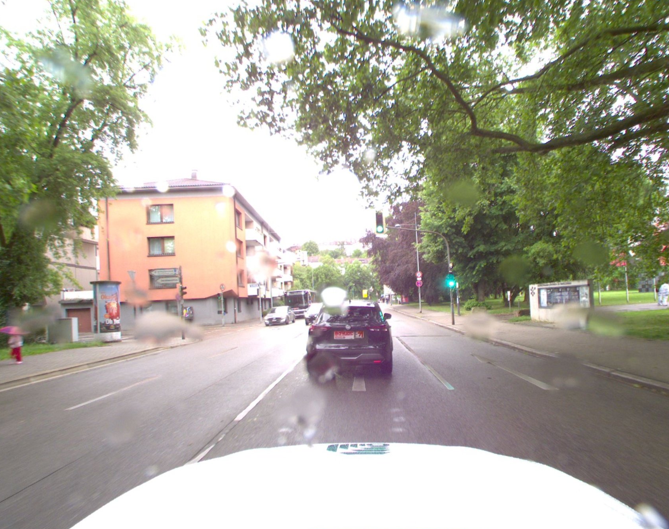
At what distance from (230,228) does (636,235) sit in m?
28.6

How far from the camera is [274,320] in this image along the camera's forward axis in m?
29.2

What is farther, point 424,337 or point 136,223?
point 136,223

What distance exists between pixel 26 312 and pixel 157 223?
697 inches

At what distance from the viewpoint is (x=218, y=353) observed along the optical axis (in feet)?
42.7

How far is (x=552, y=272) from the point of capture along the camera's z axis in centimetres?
3058

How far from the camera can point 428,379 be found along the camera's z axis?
287 inches

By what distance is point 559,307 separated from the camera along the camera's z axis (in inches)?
648

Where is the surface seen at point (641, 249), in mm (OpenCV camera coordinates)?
(14309, -654, 17293)

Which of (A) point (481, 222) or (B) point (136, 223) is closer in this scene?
(A) point (481, 222)

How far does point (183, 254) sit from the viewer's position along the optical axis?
33823 millimetres

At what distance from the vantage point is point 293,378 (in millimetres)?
7625

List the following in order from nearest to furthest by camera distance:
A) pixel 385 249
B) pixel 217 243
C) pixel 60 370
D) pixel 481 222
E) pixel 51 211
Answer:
1. pixel 60 370
2. pixel 51 211
3. pixel 481 222
4. pixel 217 243
5. pixel 385 249

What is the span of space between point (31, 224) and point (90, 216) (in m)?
2.27

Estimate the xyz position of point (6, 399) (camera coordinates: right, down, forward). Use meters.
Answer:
(-6.58, 2.69, 7.83)

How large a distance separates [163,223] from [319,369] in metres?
30.7

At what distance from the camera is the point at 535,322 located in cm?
1733

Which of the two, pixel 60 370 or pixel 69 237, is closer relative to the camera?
pixel 60 370

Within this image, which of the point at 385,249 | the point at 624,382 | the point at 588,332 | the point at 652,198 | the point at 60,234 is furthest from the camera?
the point at 385,249

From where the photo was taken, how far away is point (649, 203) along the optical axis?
18720 mm

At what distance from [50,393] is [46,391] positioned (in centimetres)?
54

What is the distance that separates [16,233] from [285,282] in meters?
53.2

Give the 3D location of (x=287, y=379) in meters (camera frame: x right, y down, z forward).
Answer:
(-0.92, 2.29, 7.55)
